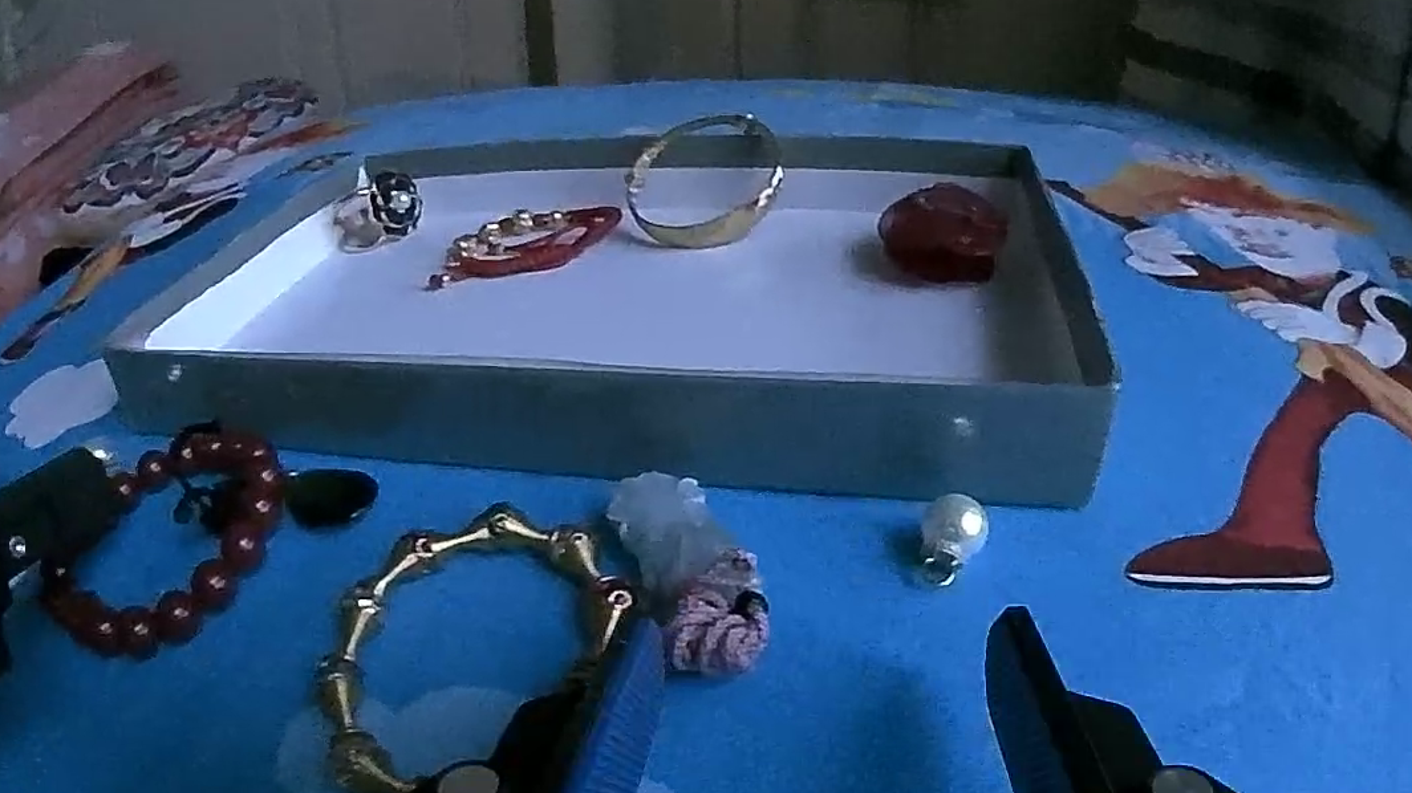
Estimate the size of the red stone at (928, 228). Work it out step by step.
Real size ≈ 3.9 cm
Endpoints: (884, 213), (998, 252)
Size in pixels = √((998 - 884)² + (252 - 213)²) = 120 px
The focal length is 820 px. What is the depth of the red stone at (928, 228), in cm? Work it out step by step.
Depth = focal length × real size / size in pixels = 820 × 3.9 / 120 = 26.6 cm
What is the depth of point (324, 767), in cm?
12.1
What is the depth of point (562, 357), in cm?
23.0
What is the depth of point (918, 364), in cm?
22.5
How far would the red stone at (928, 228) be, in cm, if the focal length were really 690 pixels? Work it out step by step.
Depth = focal length × real size / size in pixels = 690 × 3.9 / 120 = 22.4 cm
